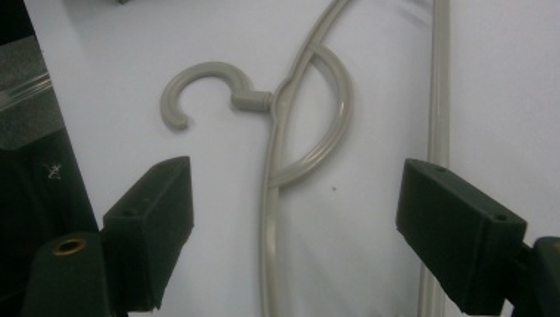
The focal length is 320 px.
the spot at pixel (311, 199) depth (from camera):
18.5 centimetres
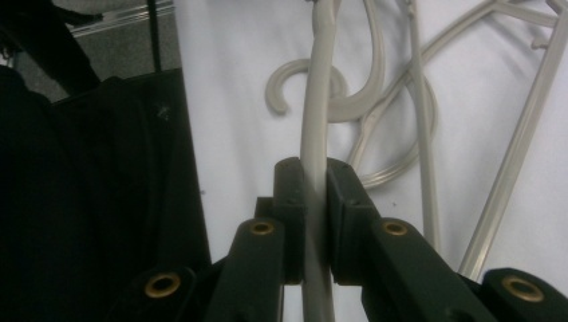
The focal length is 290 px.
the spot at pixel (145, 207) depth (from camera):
26.9 centimetres
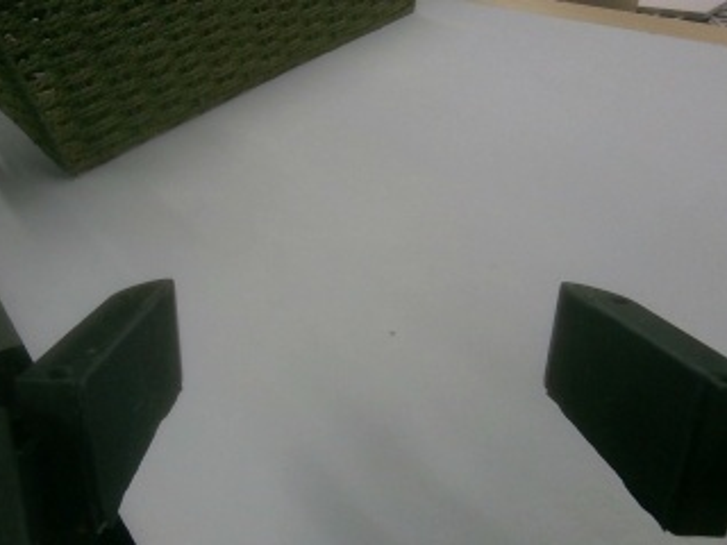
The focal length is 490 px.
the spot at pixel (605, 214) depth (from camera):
26.8 centimetres
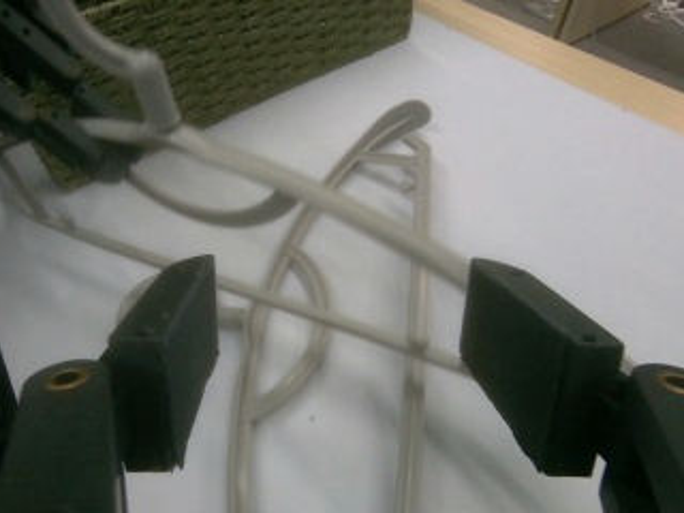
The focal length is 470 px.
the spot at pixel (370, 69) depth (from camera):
45.4 centimetres
